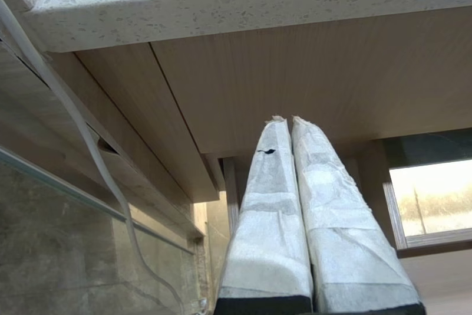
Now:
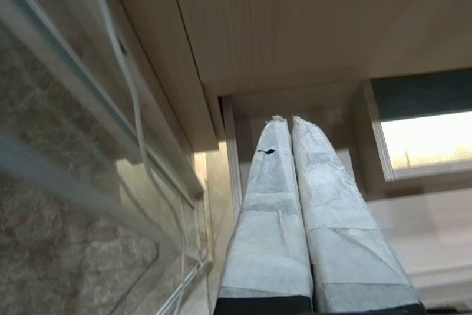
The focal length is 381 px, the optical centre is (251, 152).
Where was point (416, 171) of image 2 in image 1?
[429, 239]
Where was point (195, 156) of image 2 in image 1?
[195, 205]
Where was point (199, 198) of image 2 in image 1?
[199, 243]
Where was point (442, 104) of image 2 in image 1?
[455, 151]
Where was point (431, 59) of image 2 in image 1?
[447, 124]
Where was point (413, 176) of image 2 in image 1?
[425, 243]
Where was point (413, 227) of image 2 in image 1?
[424, 290]
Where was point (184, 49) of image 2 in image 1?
[179, 129]
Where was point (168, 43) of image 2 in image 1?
[162, 126]
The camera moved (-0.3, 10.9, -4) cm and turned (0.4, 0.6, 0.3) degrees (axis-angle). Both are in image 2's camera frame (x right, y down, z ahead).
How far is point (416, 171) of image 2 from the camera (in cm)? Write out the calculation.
Match in image 1: (429, 239)
Lens distortion: small
Corrected for the turn = (429, 239) rotated by (-0.4, -0.6, -0.3) degrees = (425, 240)
Parallax in y = 240 - 171 = 69 px
Pixels from centre = 240 - 152 = 88 px
Depth = (focal length * move down - pixels from centre * move ahead) / parallax = (381 * 10.9 - 88 * (-4)) / 69 = (4152.9 - (-352)) / 69 = 4504.9 / 69 = 65.3 cm
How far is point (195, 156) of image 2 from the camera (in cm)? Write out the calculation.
Match in image 1: (195, 205)
Lens distortion: small
Corrected for the turn = (195, 205) rotated by (-0.4, -0.6, -0.3) degrees = (191, 208)
Parallax in y = 208 - 156 = 52 px
Pixels from centre = 208 - 152 = 56 px
Depth = (focal length * move down - pixels from centre * move ahead) / parallax = (381 * 10.9 - 56 * (-4)) / 52 = (4152.9 - (-224)) / 52 = 4376.9 / 52 = 84.2 cm
